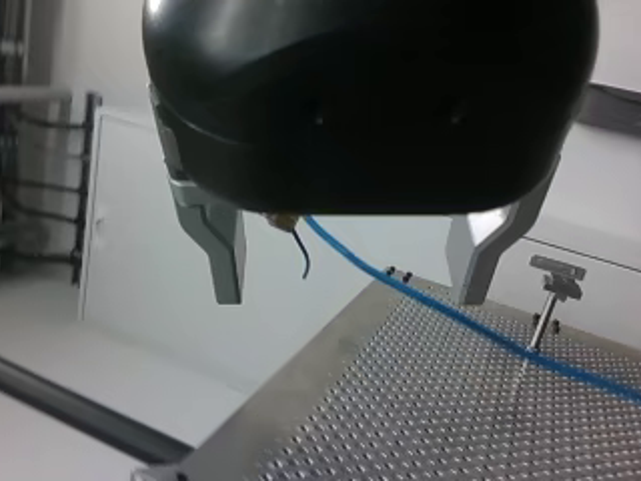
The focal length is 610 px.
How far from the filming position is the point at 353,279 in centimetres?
159.4

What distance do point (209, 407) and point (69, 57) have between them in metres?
1.255

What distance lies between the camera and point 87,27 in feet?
6.547

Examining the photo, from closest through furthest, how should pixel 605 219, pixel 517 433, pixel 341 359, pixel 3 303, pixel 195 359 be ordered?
pixel 517 433
pixel 341 359
pixel 605 219
pixel 195 359
pixel 3 303

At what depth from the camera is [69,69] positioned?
205.5 cm

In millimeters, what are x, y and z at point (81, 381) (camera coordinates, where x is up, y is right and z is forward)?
(-390, -661, 1660)

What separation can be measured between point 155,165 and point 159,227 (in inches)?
7.10

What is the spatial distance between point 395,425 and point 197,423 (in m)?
1.149

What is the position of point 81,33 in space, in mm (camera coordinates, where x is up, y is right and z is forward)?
(680, -785, 2008)

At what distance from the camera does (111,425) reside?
530 millimetres

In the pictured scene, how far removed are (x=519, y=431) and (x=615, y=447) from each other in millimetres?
107

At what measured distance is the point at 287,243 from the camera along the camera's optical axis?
163.6 cm

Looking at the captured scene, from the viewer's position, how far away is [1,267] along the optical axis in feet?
7.102

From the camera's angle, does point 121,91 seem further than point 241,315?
Yes

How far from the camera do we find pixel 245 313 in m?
1.734

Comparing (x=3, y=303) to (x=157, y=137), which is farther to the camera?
(x=3, y=303)

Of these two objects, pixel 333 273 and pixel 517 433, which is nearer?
pixel 517 433

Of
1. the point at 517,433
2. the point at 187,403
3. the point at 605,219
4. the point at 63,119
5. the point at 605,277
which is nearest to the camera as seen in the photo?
the point at 517,433

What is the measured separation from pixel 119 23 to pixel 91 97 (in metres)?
0.259

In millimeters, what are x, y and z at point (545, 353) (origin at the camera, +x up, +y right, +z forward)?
(-155, 309, 841)

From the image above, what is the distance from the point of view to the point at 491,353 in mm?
801

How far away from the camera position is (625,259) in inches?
54.17

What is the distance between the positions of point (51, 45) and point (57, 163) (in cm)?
39.4
